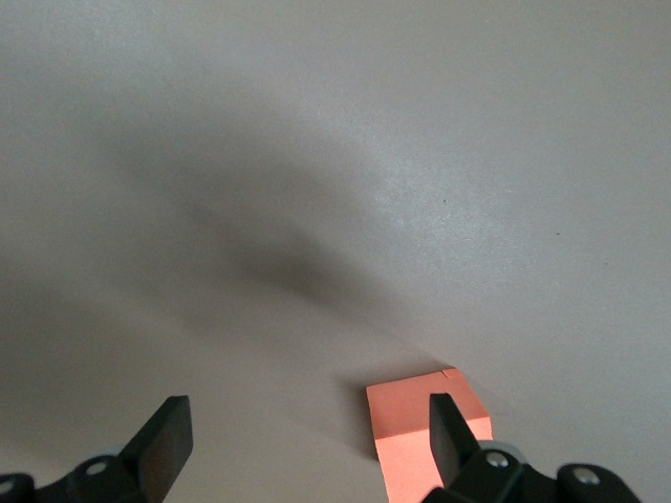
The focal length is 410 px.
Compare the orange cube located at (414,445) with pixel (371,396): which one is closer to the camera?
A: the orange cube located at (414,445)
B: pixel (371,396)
A
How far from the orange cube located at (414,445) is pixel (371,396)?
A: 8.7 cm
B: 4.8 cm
B
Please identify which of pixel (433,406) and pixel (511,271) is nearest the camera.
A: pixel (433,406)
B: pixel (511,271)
A
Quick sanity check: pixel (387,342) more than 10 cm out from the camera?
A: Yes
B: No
A
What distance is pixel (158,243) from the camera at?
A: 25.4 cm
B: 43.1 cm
A
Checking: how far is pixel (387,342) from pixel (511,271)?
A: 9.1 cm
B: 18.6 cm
A
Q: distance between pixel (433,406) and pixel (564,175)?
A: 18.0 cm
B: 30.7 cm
A
